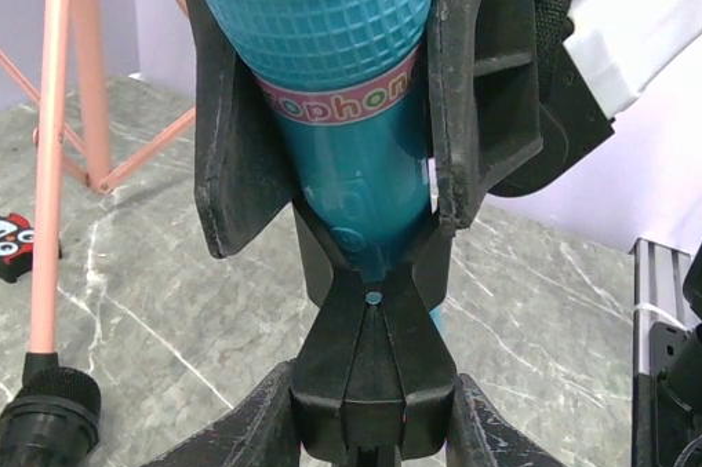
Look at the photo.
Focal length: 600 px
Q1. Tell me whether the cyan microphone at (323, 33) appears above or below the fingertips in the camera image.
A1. Above

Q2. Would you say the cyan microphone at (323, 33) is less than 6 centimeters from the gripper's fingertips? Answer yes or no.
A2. No

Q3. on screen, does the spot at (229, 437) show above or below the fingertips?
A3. Below

